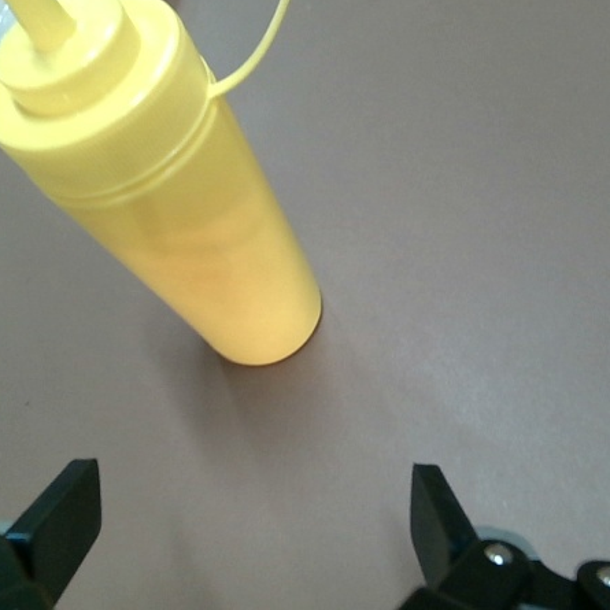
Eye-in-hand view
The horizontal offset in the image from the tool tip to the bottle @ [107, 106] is 3.4 cm left.
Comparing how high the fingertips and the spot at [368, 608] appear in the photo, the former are higher.
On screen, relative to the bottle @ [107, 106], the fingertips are lower.
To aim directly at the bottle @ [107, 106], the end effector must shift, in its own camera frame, up.
